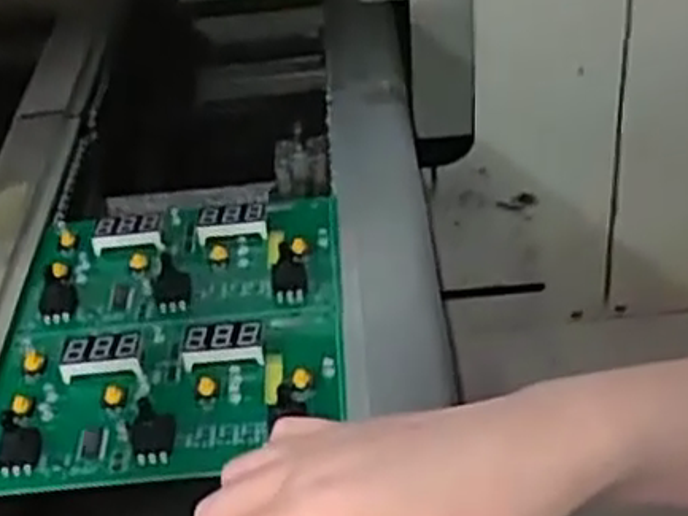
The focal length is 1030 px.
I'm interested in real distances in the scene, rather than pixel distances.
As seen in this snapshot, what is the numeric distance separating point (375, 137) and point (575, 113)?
144 mm

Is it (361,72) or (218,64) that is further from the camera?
(218,64)

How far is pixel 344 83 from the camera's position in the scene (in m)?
0.675

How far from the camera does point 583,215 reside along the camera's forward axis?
29.40 inches

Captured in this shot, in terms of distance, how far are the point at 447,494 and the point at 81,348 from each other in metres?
0.247

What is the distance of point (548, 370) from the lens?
0.833 meters

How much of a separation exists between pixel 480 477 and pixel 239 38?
2.411ft

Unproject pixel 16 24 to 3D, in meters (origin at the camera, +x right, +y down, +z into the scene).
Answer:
(-0.311, -0.222, 0.976)

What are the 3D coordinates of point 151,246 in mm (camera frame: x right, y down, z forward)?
(-105, -6, 562)

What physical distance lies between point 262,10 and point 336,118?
1.138 ft

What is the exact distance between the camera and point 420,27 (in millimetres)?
755

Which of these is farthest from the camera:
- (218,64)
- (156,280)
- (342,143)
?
(218,64)

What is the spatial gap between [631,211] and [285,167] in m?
0.262

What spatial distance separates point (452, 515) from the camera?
303 millimetres

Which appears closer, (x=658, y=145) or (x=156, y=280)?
(x=156, y=280)

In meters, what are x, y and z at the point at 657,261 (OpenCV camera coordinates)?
(0.233, 0.002, 0.777)

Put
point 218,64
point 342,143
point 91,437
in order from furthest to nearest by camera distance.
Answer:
point 218,64
point 342,143
point 91,437

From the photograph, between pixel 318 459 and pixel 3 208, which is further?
pixel 3 208

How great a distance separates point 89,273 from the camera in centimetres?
55.7

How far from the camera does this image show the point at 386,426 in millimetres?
339

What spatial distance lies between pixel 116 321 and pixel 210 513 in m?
0.205

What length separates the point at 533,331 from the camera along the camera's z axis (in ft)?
2.666

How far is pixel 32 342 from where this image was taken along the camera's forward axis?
1.686 ft
